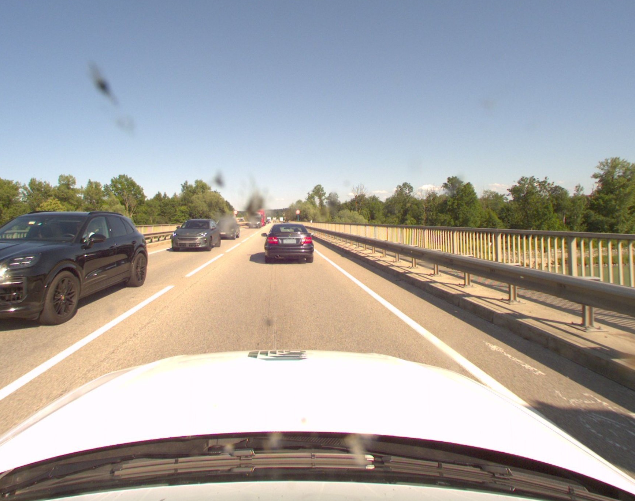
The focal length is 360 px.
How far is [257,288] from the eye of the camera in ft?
26.3

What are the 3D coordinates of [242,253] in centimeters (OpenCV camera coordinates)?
(-360, 15, 1629)

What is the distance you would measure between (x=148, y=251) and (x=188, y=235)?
26.8 ft

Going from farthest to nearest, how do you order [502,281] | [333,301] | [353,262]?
[353,262], [333,301], [502,281]

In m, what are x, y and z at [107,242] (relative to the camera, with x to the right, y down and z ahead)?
(-3.79, -0.12, 5.97)

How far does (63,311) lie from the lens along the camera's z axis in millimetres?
4887

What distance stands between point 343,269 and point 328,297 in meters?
4.08

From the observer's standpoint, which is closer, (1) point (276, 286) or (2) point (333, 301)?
(2) point (333, 301)

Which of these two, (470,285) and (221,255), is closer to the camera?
(470,285)

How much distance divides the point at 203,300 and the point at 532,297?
5.71 meters

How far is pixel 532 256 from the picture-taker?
7411mm

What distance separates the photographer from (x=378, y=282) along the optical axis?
9.05 metres

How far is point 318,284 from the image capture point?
8.66 m

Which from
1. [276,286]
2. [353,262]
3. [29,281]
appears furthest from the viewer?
[353,262]

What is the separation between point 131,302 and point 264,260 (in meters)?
7.30

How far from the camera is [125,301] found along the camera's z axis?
6.50 metres

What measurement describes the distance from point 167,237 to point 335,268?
66.0 feet

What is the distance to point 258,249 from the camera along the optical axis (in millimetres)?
18659

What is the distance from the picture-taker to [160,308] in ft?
19.8

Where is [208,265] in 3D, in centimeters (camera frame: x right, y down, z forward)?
(-379, 51, 1187)

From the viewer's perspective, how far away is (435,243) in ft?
37.2

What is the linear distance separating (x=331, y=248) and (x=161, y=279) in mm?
11641

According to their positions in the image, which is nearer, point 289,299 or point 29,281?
point 29,281
